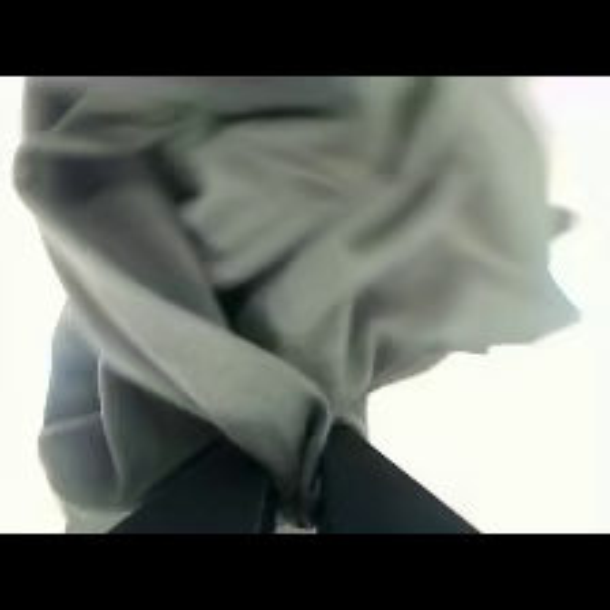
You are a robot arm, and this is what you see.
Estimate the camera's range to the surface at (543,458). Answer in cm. 31.5 centimetres.
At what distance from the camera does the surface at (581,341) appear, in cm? 30.5 centimetres.
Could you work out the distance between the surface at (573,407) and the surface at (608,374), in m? 0.023 metres.
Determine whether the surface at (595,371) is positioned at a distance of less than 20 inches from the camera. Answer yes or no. Yes.
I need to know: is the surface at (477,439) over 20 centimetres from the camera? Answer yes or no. Yes.
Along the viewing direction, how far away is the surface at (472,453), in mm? 306 millimetres.
